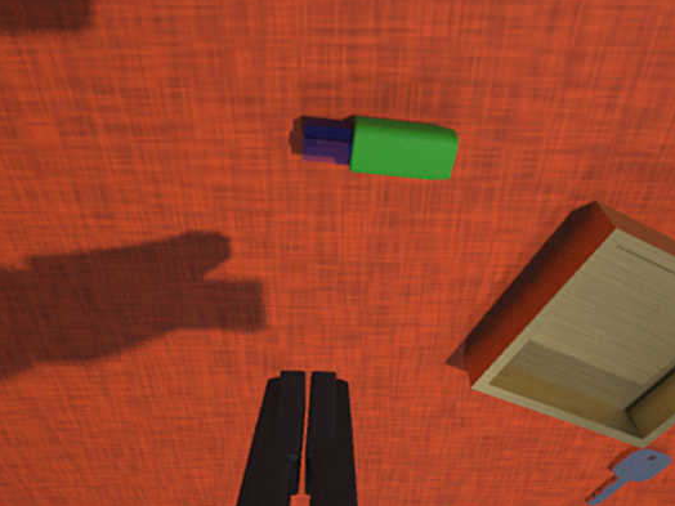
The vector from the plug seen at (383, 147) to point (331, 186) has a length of 0.03 m.
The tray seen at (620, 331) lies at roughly 0.23 m from the camera.
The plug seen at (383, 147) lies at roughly 0.17 m from the camera.
